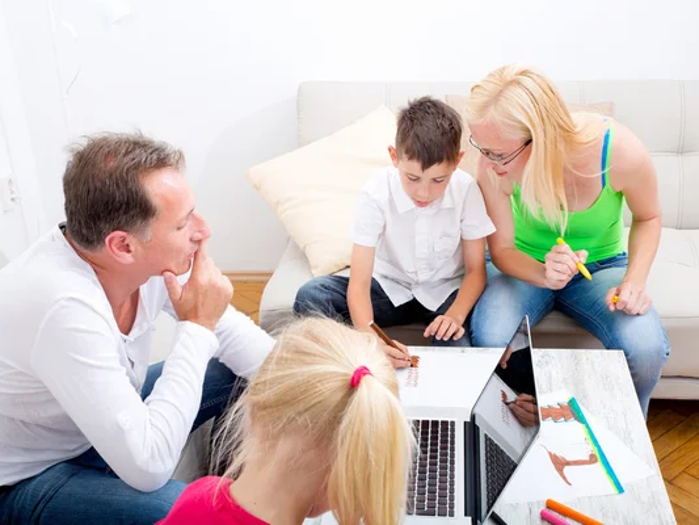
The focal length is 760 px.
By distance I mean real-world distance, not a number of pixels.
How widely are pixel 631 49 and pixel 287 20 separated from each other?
118cm

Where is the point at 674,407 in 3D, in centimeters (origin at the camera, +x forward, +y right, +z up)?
(215, 92, -41)

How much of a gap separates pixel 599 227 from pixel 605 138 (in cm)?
22

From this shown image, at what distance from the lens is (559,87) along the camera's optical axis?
242 centimetres

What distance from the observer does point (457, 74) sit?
2.67m

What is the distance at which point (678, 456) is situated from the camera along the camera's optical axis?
195 cm

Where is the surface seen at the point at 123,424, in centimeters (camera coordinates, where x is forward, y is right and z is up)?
(117, -35, -25)

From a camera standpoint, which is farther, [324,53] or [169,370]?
[324,53]

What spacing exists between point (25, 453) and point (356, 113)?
5.15 feet

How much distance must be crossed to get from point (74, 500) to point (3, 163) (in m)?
1.79

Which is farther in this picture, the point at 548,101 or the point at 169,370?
the point at 548,101

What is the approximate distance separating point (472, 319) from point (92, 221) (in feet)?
3.24

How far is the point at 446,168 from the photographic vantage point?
1.69 m

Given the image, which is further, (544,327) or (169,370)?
(544,327)

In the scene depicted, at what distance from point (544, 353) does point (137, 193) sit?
88 cm

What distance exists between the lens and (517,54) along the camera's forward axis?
8.57 ft

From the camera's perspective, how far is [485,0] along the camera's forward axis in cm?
255

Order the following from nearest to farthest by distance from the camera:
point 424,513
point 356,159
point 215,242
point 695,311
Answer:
point 424,513 < point 695,311 < point 356,159 < point 215,242

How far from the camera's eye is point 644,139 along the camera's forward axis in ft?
7.85

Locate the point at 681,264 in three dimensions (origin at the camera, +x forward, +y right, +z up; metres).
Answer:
(2.10, 0.92, -0.01)

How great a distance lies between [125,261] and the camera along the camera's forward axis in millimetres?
1266

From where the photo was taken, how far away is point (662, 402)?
7.14 ft

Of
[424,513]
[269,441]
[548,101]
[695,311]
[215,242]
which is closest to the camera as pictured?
[269,441]
